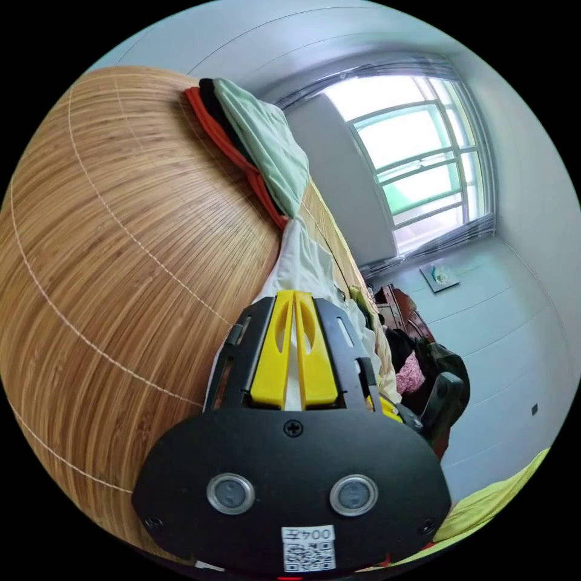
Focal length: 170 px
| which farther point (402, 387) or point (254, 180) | point (402, 387) |
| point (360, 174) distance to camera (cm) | 170.4 |
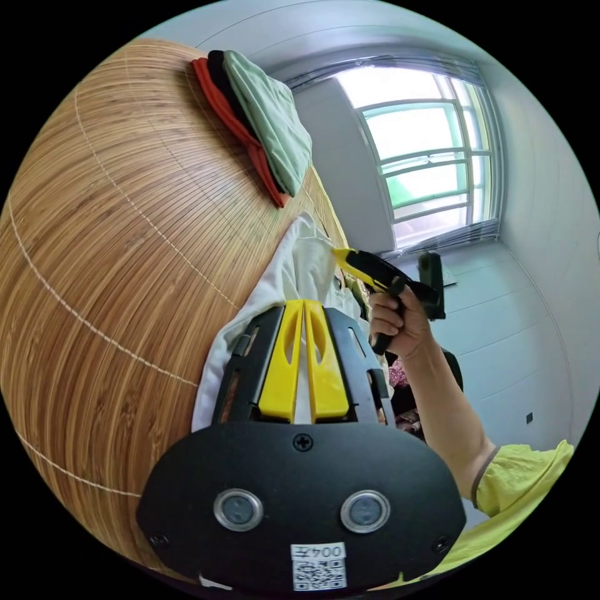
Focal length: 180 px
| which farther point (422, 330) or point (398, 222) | point (398, 222) |
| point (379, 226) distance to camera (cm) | 225.1 |
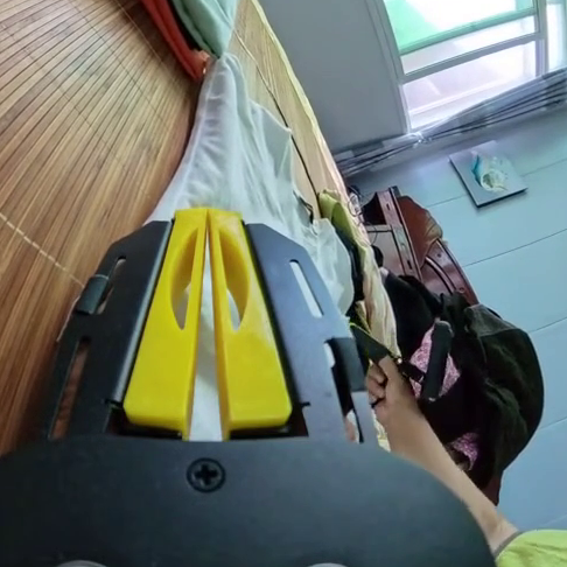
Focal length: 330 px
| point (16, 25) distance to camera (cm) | 8.2 |
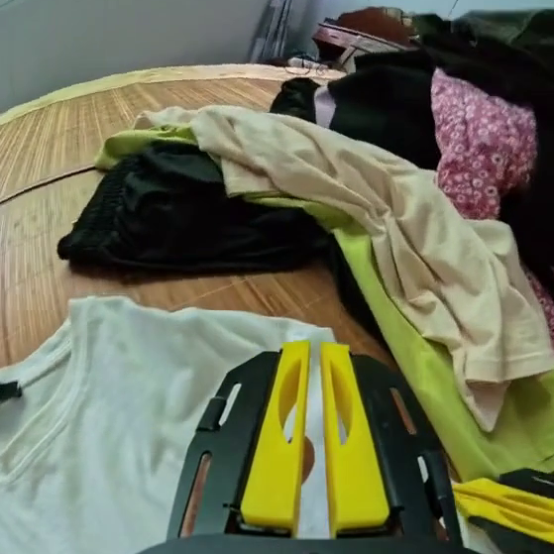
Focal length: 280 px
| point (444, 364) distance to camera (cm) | 25.0 |
